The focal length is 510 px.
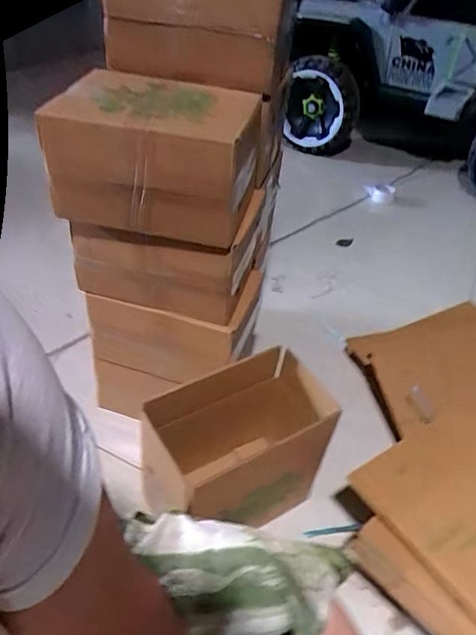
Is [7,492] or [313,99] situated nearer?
[7,492]

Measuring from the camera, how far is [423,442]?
0.839 meters

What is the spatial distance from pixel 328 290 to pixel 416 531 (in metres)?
0.801

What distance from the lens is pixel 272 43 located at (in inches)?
27.67

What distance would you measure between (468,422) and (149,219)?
63.4 cm

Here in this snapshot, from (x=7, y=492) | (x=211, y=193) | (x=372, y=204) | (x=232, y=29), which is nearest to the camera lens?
(x=7, y=492)

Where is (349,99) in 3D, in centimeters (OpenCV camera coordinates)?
(37.5, -73.3, 172.2)

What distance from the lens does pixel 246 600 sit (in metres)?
0.401

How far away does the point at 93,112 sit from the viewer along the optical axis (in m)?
0.606

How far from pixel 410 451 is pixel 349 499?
157 mm

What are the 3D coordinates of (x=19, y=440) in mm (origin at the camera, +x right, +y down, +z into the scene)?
(-91, 52, 214)

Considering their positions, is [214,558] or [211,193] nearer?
[214,558]

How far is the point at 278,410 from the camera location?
872 mm

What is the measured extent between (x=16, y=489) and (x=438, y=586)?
623 millimetres

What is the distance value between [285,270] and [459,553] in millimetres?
844

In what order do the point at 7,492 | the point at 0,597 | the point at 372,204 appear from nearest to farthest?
the point at 7,492, the point at 0,597, the point at 372,204

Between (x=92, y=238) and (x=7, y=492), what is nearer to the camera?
(x=7, y=492)

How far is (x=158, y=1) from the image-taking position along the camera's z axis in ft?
2.445

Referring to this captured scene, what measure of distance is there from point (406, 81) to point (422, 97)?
85 millimetres

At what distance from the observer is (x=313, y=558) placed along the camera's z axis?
0.471 m

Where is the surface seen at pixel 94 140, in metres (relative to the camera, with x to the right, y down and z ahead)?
(-0.172, -0.212, 0.613)

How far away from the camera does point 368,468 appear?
2.561ft

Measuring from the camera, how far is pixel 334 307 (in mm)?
1435
